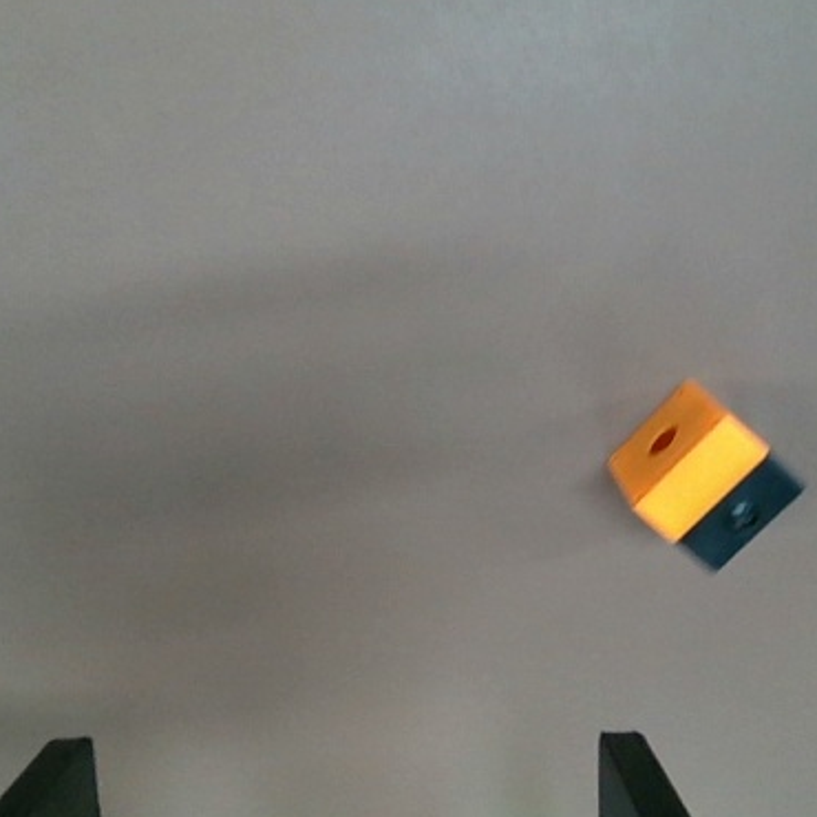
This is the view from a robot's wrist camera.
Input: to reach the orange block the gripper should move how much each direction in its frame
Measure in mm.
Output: 167 mm to the right, then 19 mm up, then 295 mm forward
